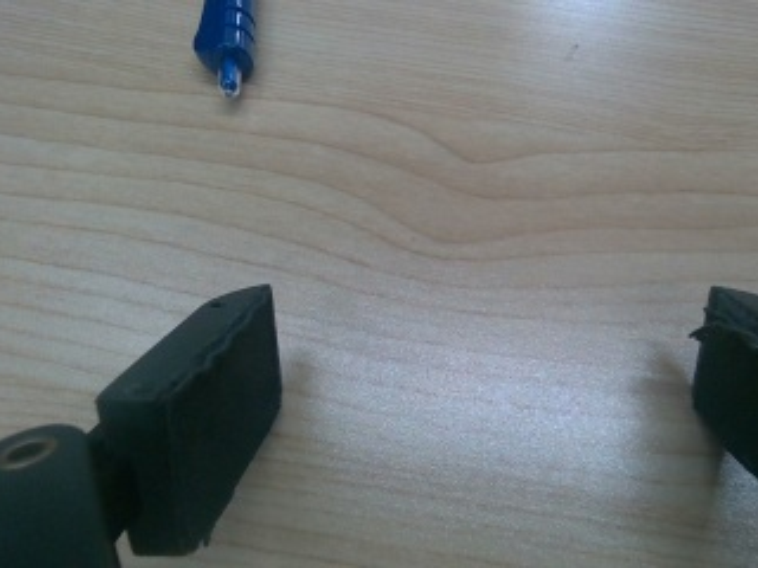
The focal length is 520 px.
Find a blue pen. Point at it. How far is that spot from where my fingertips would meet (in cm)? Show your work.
Where the fingertips would meet: pixel (482, 313), depth ≈ 11.2 cm
Blue pen: pixel (223, 36), depth ≈ 14.0 cm
Forward = object depth − fingertip depth = 14.0 − 11.2 = 2.8 cm
Right of the fingertips ≈ -6.9 cm
Down from the fingertips ≈ -7.4 cm
Total distance = √(forward² + right² + down²) = √(2.8² + (-6.9)² + (-7.4)²) = 10.5 cm
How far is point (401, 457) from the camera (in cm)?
9.7
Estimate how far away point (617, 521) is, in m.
0.092
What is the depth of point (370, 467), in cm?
9.7
